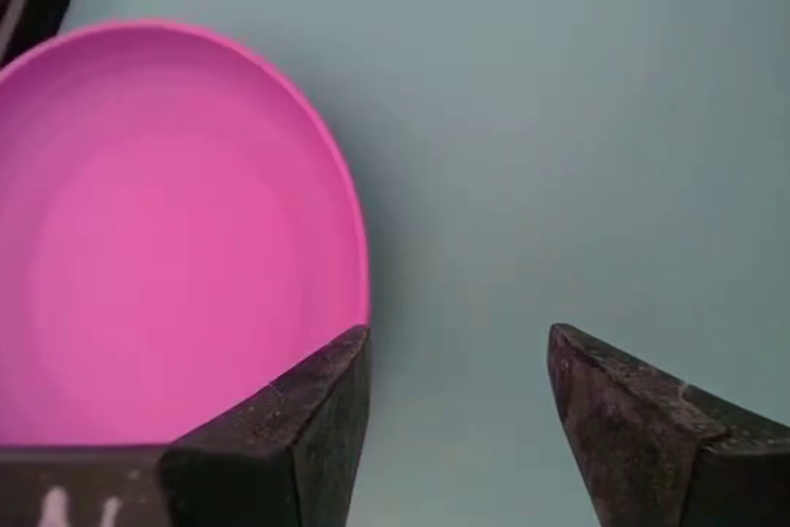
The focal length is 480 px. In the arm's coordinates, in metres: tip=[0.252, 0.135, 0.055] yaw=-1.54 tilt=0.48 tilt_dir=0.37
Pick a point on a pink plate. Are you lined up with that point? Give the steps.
Pink plate: pixel (163, 268)
Spot straight below the gripper: (482, 340)
Gap right in the picture ~ -0.122 m
Gap up in the picture ~ 0.026 m
Picture right, in the arm's axes = (cos(yaw), sin(yaw)) = (cos(-1.54), sin(-1.54)) = (0.031, -1.000)
Picture up, in the arm's axes = (-sin(yaw), cos(yaw)) = (1.000, 0.031)
Move = gap right * picture right + gap up * picture up = -0.122 * (0.031, -1.000) + 0.026 * (1.000, 0.031) = (0.022, 0.123) m
Goal = tip + move = (0.252, 0.135) + (0.022, 0.123) = (0.274, 0.258) m
Distance to move = sqrt(0.022**2 + 0.123**2) = 0.125 m
Lined up (within 0.02 m)? 0.125 >= 0.02, so no
